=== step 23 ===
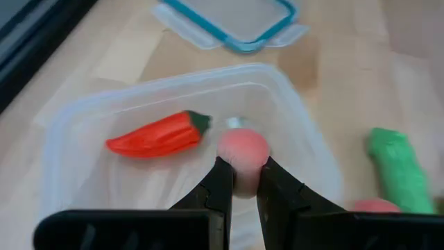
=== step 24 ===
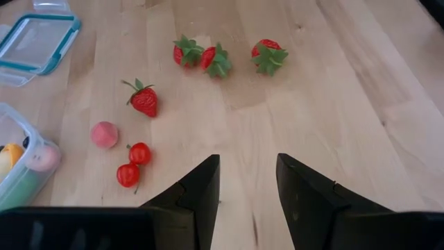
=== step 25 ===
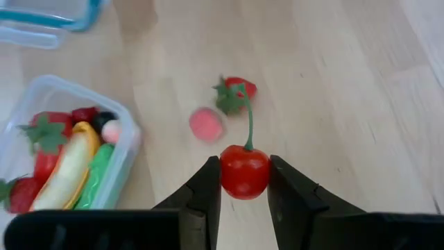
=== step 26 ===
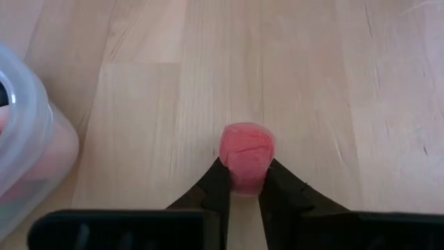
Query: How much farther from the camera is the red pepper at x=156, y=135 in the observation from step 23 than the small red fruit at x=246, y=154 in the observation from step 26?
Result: 0.087 m.
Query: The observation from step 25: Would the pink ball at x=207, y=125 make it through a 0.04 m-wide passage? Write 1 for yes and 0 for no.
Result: 1
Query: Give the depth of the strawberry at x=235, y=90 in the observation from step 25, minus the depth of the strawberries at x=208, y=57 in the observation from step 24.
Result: -0.055 m.
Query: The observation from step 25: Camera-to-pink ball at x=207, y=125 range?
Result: 0.204 m.
